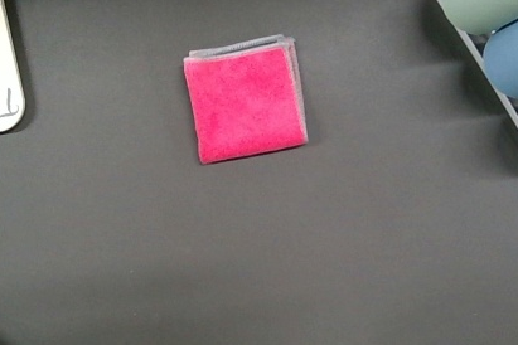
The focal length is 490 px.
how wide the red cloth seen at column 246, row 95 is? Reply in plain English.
About 116 mm, judging by the image.
